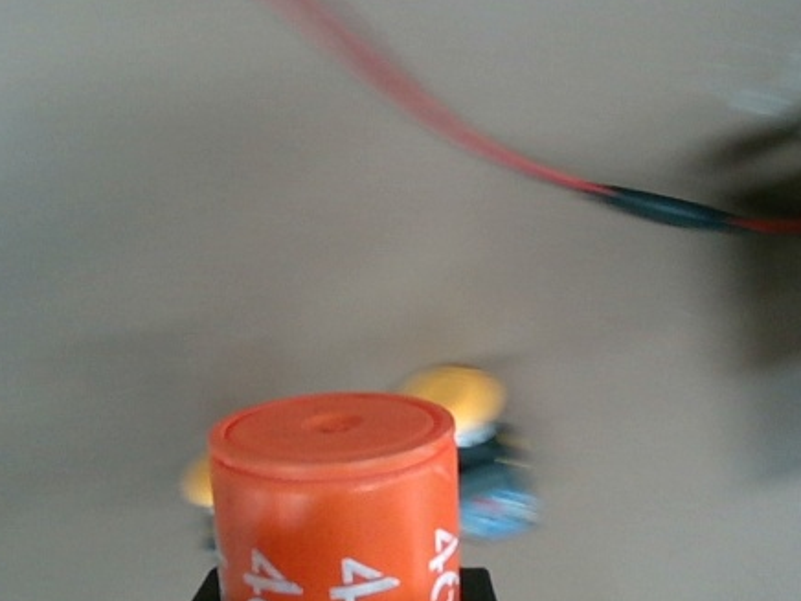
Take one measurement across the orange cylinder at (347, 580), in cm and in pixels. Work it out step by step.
Real span ~ 4.2 cm
Edges: (224, 583), (459, 579)
Span in pixels = sqrt((459 - 224)**2 + (583 - 579)**2) = 235 px
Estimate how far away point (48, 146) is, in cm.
25.9
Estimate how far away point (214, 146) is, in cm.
26.4
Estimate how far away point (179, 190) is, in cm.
27.0
